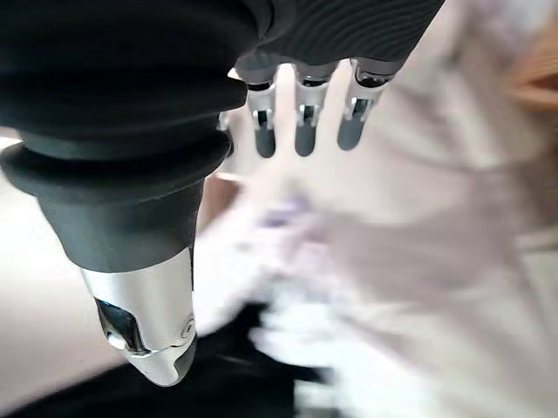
- What depth does the camera see the spot at pixel (73, 118) at? Give it in centimeters.
- 4.2 cm
- Give me the depth of the spot at pixel (144, 367). Give it in centimeters.
- 8.3 cm
- How far is the spot at pixel (119, 313) from where the picture was taken? Give it in centimeters.
- 7.1 cm
- i need the depth for the spot at pixel (231, 81)
Give it in centimeters.
- 6.6 cm
- How far is the spot at pixel (168, 218) located from the spot at pixel (180, 262)? Give it in centimeters.
- 1.6 cm
- what's the real distance the spot at pixel (144, 367) to the spot at pixel (119, 313)
Give it in centimeters.
- 2.4 cm
- Camera distance of the spot at pixel (180, 262)? Give it in centimeters.
- 7.2 cm
